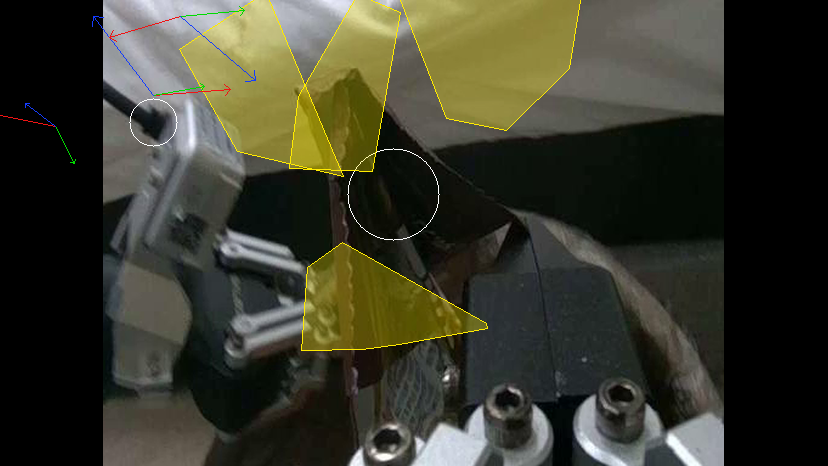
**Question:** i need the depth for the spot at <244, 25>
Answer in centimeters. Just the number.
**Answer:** 64

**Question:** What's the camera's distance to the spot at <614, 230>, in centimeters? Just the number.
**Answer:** 76

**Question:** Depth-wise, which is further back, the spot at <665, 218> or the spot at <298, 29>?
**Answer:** spot at <665, 218>

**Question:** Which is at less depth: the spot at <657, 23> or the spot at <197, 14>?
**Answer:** spot at <657, 23>

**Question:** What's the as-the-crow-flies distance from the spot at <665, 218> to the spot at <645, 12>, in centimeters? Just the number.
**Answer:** 25

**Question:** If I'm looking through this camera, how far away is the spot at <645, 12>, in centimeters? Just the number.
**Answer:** 57

